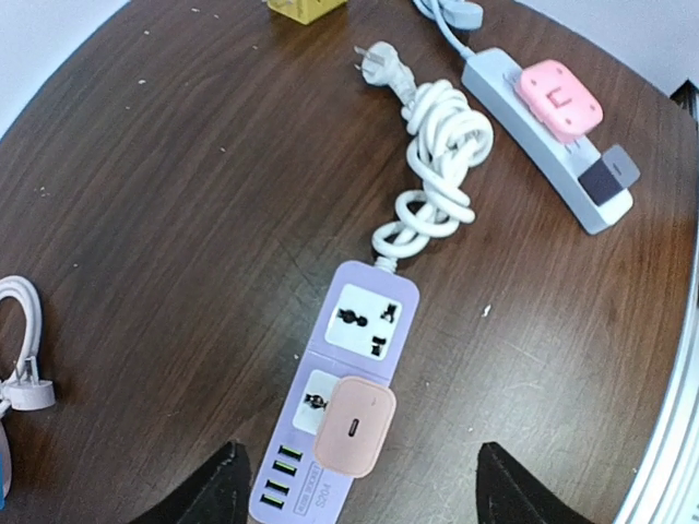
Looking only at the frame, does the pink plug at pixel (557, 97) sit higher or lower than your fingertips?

In the frame, the pink plug at pixel (557, 97) appears higher than the fingertips.

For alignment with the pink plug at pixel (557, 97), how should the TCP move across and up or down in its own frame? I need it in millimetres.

It's 147 mm right and 113 mm up in the gripper's frame.

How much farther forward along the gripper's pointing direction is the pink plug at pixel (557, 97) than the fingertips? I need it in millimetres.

202 mm ahead.

